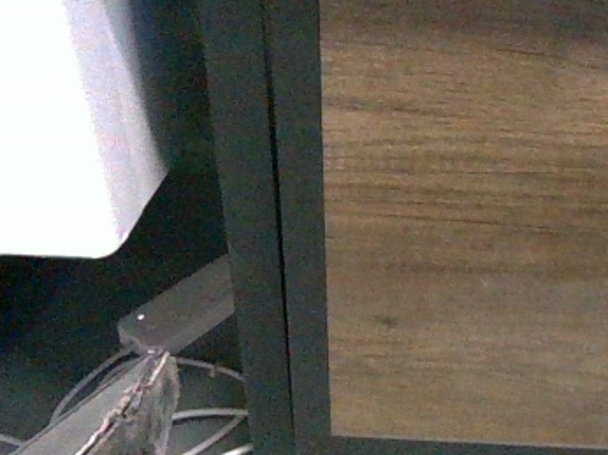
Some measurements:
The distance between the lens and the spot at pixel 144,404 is 9 cm.
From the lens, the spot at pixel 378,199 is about 42 cm away.
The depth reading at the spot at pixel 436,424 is 55 cm.
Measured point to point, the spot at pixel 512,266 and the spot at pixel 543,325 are 6 cm apart.
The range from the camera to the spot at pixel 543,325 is 47 cm.
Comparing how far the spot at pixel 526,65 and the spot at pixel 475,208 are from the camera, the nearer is the spot at pixel 526,65.
